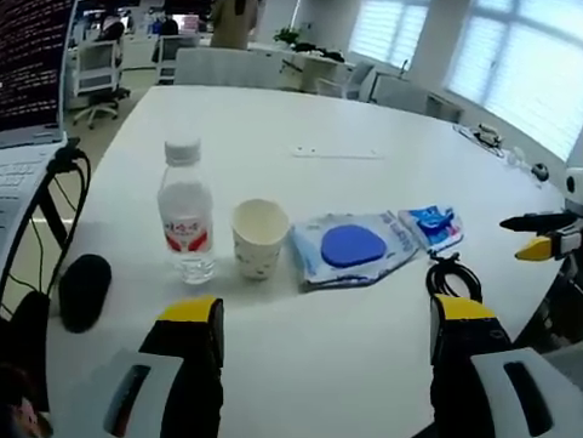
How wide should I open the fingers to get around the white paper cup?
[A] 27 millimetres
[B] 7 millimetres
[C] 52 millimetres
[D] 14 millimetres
[C]
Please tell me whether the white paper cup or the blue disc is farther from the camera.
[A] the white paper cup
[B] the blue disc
[B]
